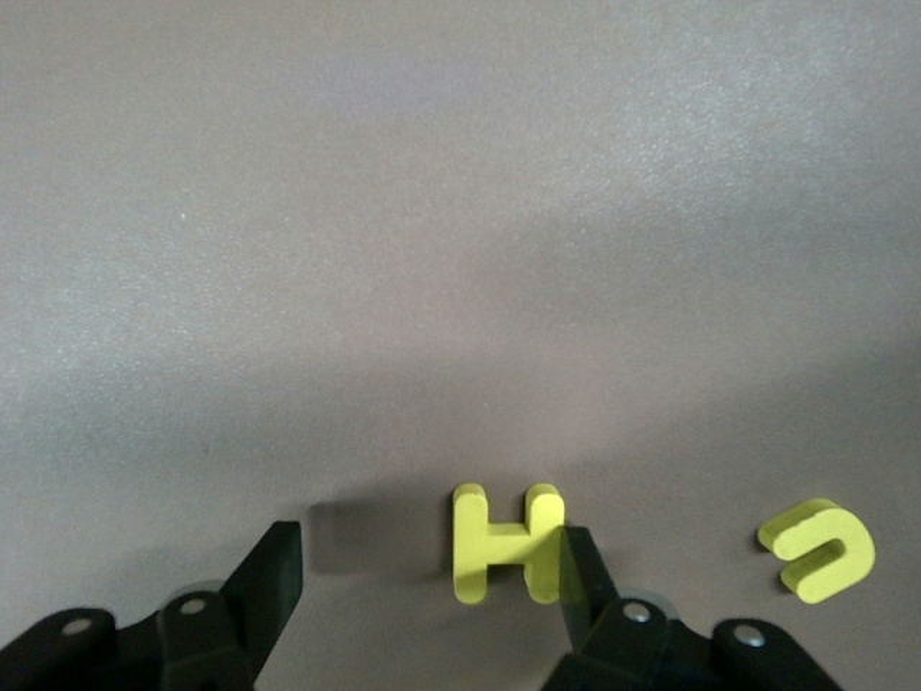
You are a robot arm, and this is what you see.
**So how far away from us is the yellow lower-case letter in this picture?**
15.5 cm.

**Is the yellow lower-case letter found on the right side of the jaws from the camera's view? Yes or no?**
Yes.

